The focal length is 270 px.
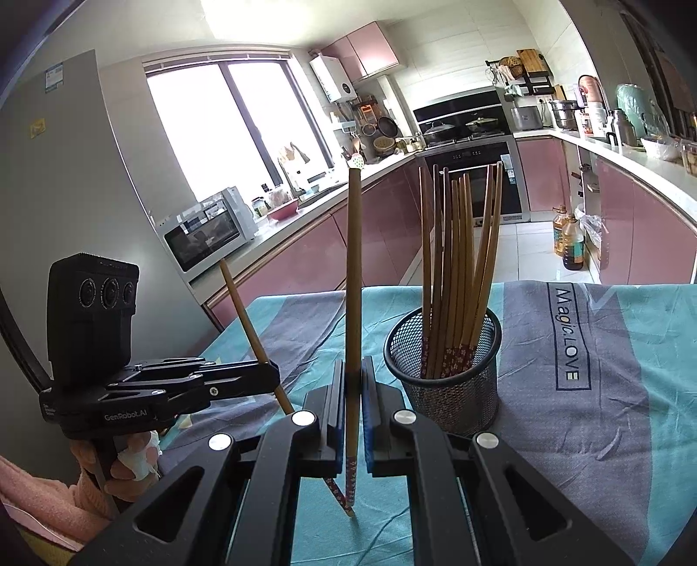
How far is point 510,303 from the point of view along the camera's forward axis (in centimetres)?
28.3

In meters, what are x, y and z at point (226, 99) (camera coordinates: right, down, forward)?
(-0.864, -1.412, 1.326)

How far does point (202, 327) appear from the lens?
2.112ft

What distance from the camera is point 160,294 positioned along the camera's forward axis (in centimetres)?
54.7

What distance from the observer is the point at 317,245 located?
3.595ft

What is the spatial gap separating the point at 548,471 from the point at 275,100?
8.128 feet

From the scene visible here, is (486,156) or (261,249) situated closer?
(261,249)

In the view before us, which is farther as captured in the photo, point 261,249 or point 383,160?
point 383,160

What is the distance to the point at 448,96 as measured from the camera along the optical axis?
179.7 centimetres

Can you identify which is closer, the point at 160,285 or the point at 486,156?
the point at 160,285

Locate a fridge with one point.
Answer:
(57, 217)

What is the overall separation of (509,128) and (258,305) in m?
2.40

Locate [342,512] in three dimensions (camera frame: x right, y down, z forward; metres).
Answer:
(-0.007, 0.177, 0.173)

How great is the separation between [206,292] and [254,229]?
1.469 ft

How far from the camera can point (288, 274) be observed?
3.196 feet

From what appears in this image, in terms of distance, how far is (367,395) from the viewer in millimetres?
90

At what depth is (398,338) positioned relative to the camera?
0.21 m

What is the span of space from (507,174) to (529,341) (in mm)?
2095
